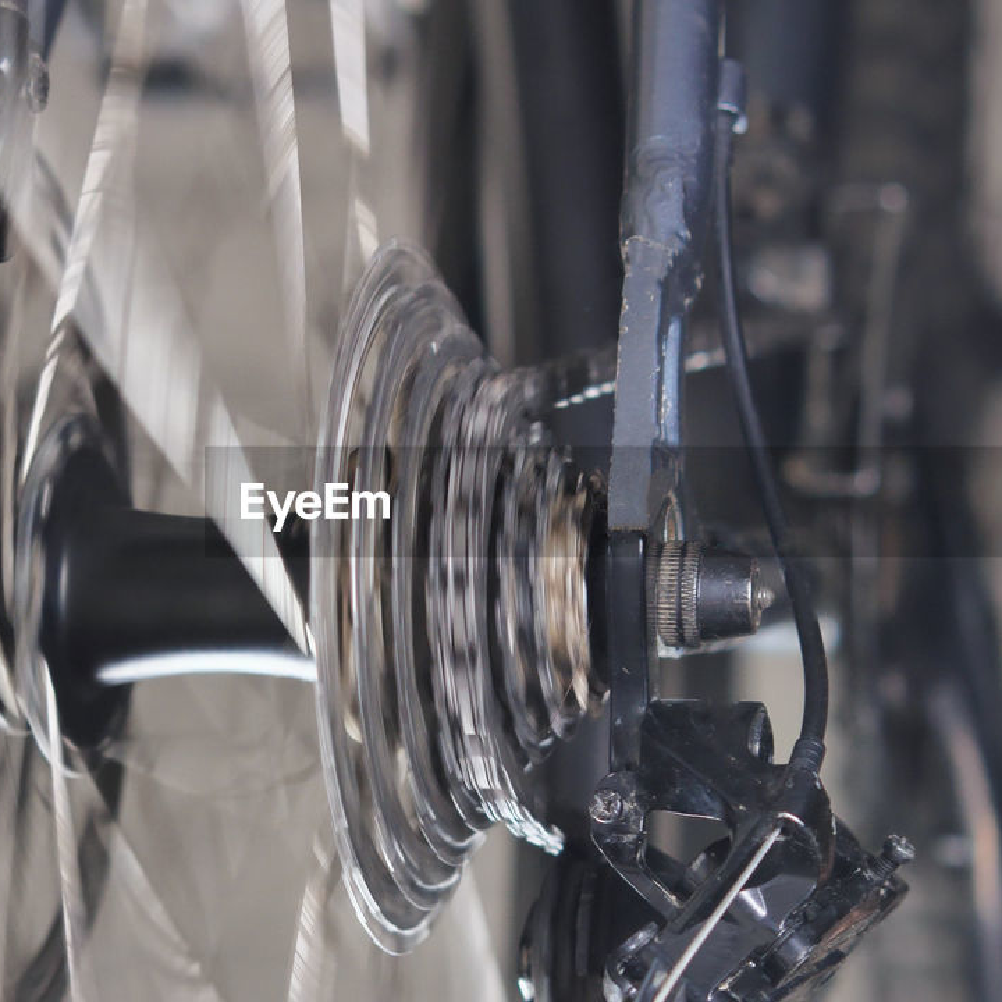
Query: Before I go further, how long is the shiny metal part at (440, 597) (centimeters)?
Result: 12.6 cm
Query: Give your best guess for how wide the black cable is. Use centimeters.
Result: 0.4 cm
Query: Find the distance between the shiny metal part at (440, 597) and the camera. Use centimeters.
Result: 32.5 cm
